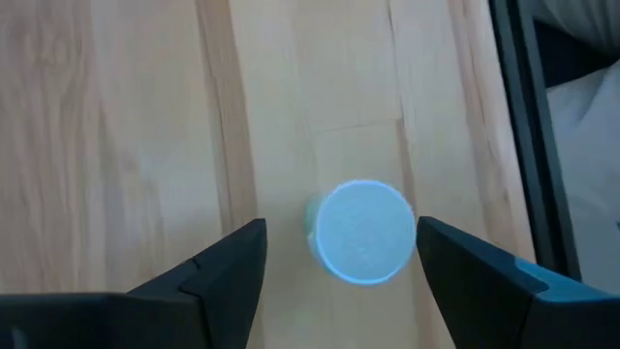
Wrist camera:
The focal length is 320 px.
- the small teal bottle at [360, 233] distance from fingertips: 35 millimetres
